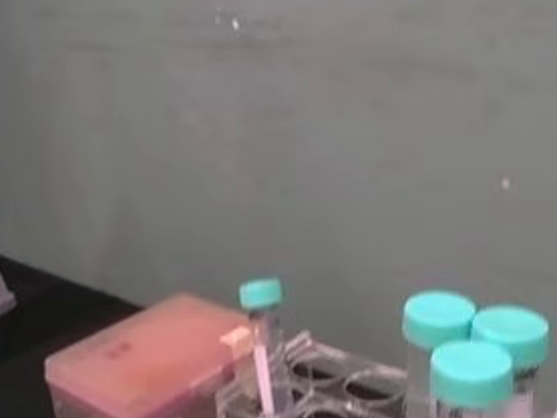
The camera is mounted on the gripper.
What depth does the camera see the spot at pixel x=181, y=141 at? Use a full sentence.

The camera's distance to the spot at pixel x=181, y=141 comes out to 991 mm.

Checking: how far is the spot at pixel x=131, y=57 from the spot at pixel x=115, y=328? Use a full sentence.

Measured point to point, the spot at pixel x=131, y=57 and the spot at pixel x=115, y=328 are 552 mm apart.

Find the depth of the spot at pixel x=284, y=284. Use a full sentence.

The spot at pixel x=284, y=284 has a depth from the camera of 954 mm.

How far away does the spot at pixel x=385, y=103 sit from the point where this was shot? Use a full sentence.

The estimated depth of the spot at pixel x=385, y=103 from the camera is 786 mm.

